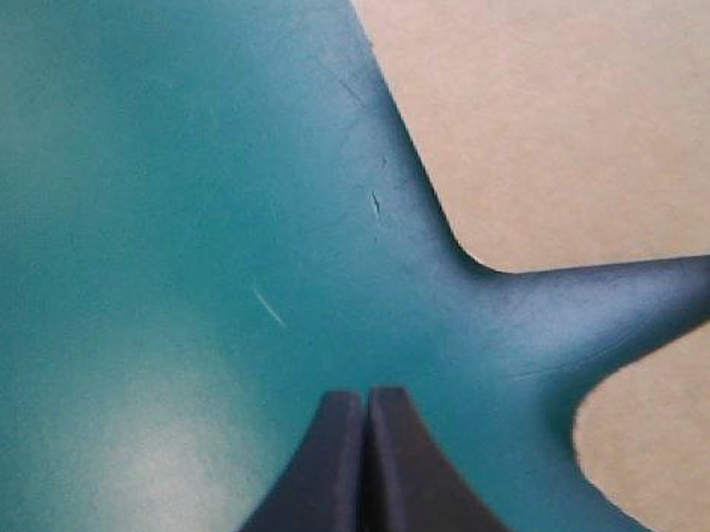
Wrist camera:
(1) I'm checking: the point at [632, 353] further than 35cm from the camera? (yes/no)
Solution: no
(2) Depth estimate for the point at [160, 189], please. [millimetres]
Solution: It's roughly 276mm from the lens.
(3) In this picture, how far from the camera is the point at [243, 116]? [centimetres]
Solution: Looks like 27.5cm.
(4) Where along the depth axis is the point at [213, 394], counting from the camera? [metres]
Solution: The camera is 0.269m from the point at [213, 394].
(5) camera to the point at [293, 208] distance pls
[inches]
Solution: Maybe 10.6in.
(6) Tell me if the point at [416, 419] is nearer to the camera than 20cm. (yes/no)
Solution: yes
